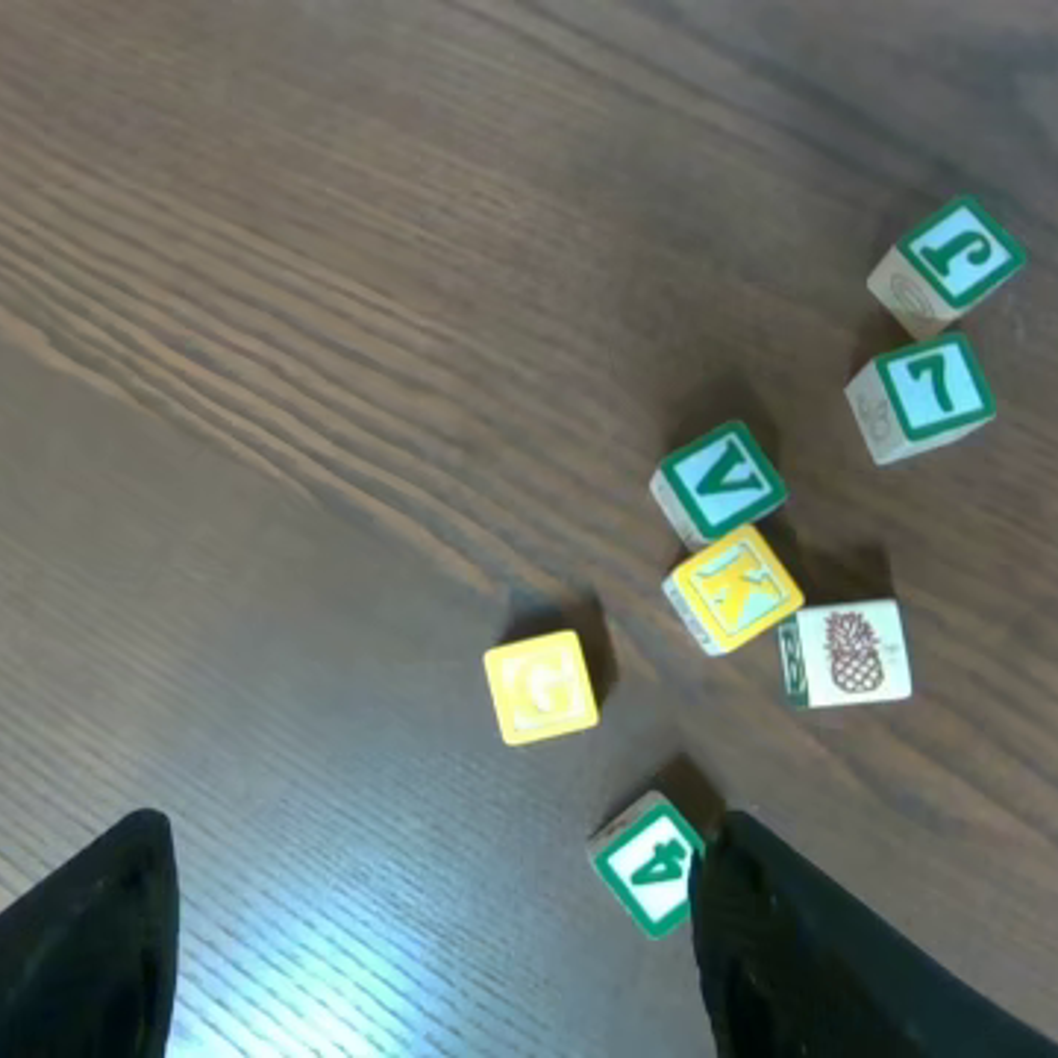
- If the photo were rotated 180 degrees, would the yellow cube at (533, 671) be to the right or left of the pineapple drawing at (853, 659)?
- Right.
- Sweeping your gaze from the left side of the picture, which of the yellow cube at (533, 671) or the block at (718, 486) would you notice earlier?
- The yellow cube.
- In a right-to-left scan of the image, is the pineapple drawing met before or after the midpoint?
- Before.
